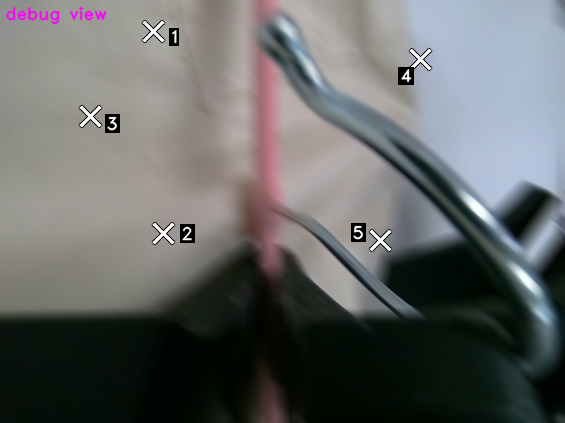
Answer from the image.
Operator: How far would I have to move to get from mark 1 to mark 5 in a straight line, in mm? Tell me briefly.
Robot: The distance is about 164 mm.
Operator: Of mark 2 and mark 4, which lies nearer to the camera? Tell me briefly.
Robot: It looks like mark 2 is nearer.
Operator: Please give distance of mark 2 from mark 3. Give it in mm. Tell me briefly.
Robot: Roughly 52 mm.
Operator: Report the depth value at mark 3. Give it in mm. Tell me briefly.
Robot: About 128 mm.
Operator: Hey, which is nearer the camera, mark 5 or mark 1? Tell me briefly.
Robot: That's mark 1.
